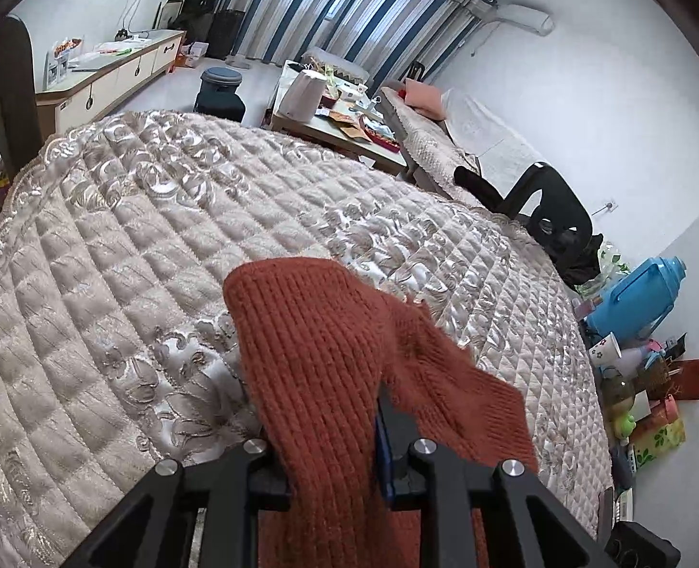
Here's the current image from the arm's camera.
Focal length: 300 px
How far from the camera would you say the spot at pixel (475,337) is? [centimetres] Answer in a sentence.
Looking through the camera, the spot at pixel (475,337) is about 27.1 centimetres away.
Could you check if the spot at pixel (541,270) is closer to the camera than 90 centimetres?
Yes
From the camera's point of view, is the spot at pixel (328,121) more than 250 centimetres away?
No
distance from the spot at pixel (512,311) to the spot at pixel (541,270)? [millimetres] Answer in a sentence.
Measured in 3D, the distance from the spot at pixel (512,311) to the spot at pixel (541,270) is 250 millimetres.
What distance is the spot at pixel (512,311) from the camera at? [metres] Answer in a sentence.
Looking through the camera, the spot at pixel (512,311) is about 0.353 metres away.
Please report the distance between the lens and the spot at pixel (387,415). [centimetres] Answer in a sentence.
Looking through the camera, the spot at pixel (387,415) is about 8.9 centimetres away.
